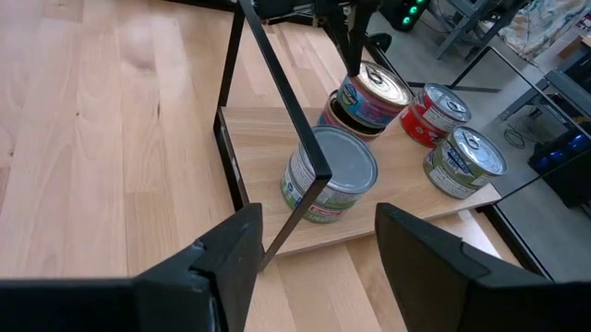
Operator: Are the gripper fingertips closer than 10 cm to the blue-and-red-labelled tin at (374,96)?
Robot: no
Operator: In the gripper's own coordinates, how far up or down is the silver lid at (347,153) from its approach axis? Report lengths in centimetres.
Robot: down 4.2 cm
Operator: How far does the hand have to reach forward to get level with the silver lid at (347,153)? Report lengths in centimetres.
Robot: ~19.6 cm
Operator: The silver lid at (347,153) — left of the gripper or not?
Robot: no
